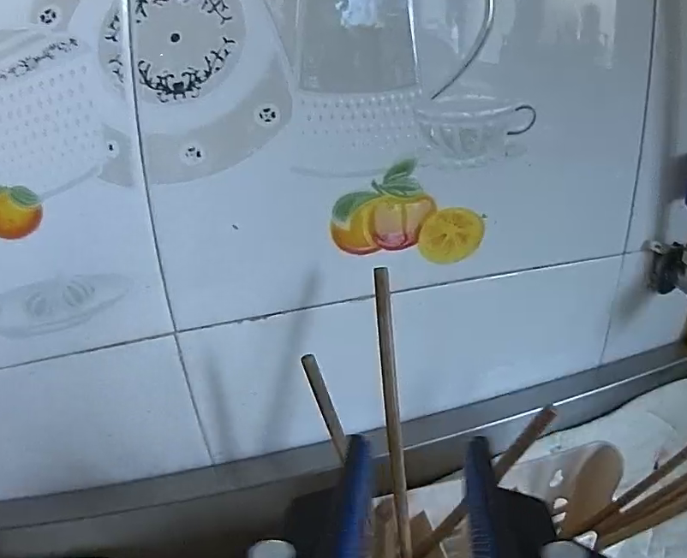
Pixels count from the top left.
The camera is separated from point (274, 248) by 11.8 inches.
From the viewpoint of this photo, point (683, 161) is 13.9 inches away.
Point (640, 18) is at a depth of 11.4 inches.
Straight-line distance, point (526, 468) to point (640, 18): 12.4 inches.
